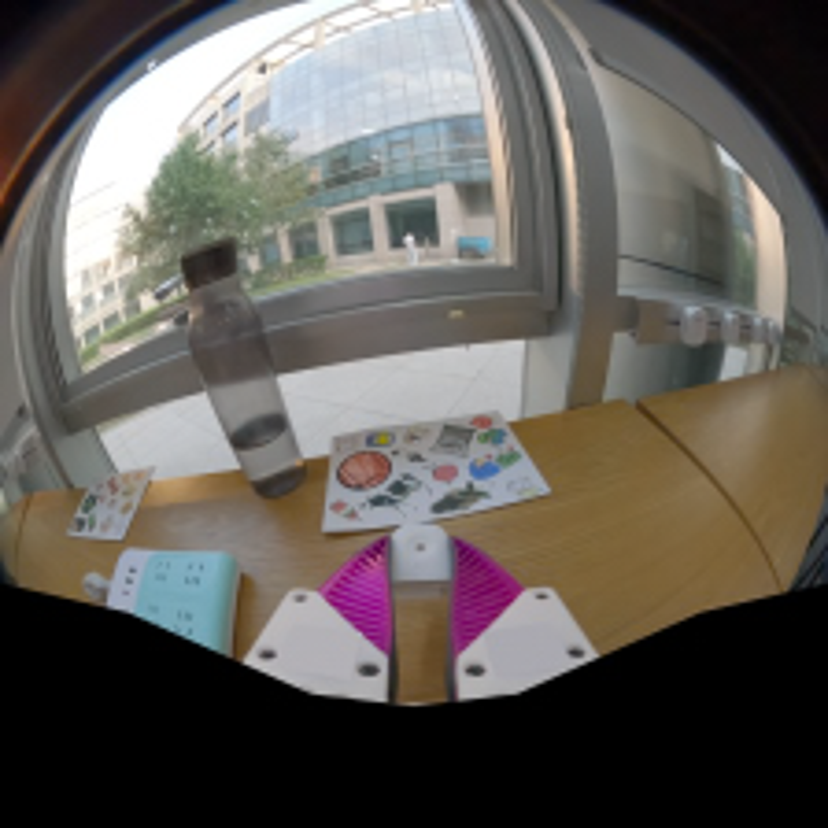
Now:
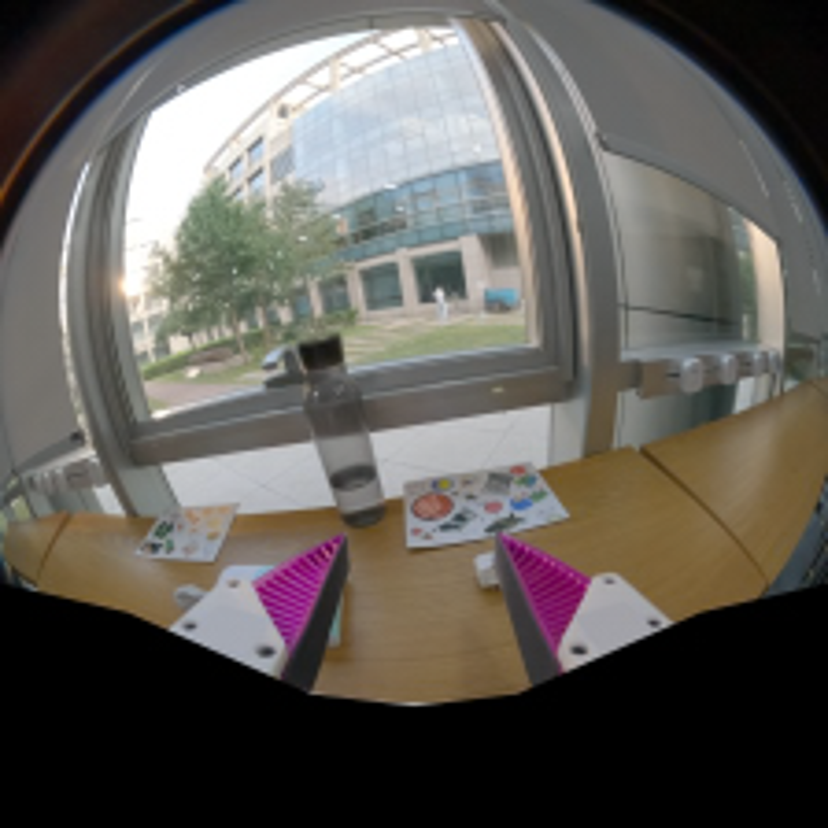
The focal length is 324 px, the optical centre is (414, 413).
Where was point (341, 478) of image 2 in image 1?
[245, 434]
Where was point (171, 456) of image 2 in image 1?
[101, 417]
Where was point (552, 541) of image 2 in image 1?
[526, 529]
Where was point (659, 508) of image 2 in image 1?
[667, 485]
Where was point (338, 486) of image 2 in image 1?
[239, 444]
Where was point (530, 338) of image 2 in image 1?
[503, 259]
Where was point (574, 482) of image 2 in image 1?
[556, 442]
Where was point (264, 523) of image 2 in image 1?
[174, 490]
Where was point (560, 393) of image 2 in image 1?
[539, 326]
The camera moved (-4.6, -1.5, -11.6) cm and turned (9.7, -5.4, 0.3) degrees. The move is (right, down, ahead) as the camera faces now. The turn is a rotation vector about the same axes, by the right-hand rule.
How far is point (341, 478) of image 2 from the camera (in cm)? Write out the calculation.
Match in image 1: (245, 434)
Lens distortion: too large to triangulate
Estimated depth ≈ 39.1 cm
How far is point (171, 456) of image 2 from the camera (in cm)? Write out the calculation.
Match in image 1: (101, 417)
Lens distortion: too large to triangulate
Estimated depth ≈ 50.6 cm
